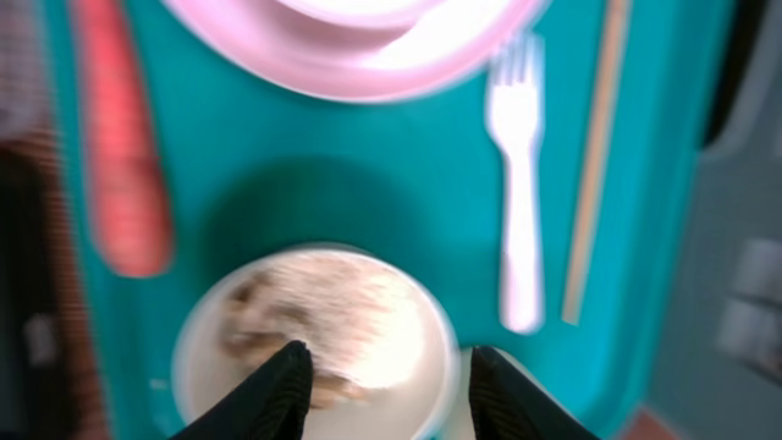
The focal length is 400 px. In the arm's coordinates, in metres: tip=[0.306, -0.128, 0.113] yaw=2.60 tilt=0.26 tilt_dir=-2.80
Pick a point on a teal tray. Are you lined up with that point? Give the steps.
Teal tray: at (297, 169)
Spot straight below the gripper: (352, 230)
Offset right in the picture ≈ -0.026 m
Offset up in the picture ≈ 0.032 m
Picture right, in the arm's axes = (cos(yaw), sin(yaw)) = (cos(2.60), sin(2.60)) = (-0.857, 0.516)
Picture up, in the arm's axes = (-sin(yaw), cos(yaw)) = (-0.516, -0.857)
Move = offset right × picture right + offset up × picture up = -0.026 × (-0.857, 0.516) + 0.032 × (-0.516, -0.857) = (0.006, -0.041) m
Target = tip + move = (0.306, -0.128) + (0.006, -0.041) = (0.312, -0.169) m
Distance to move = √(0.006² + (-0.041)²) = 0.041 m
Lined up (within 0.02 m)? 0.041 ≥ 0.02, so no
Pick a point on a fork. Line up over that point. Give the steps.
Fork: at (515, 95)
Spot straight below the gripper: (352, 230)
Offset right in the picture ≈ 0.079 m
Offset up in the picture ≈ 0.068 m
Picture right, in the arm's axes = (cos(yaw), sin(yaw)) = (cos(2.60), sin(2.60)) = (-0.857, 0.516)
Picture up, in the arm's axes = (-sin(yaw), cos(yaw)) = (-0.516, -0.857)
Move = offset right × picture right + offset up × picture up = 0.079 × (-0.857, 0.516) + 0.068 × (-0.516, -0.857) = (-0.103, -0.018) m
Target = tip + move = (0.306, -0.128) + (-0.103, -0.018) = (0.203, -0.146) m
Distance to move = √((-0.103)² + (-0.018)²) = 0.105 m
Already lined up (within 0.02 m)? 0.105 ≥ 0.02, so no
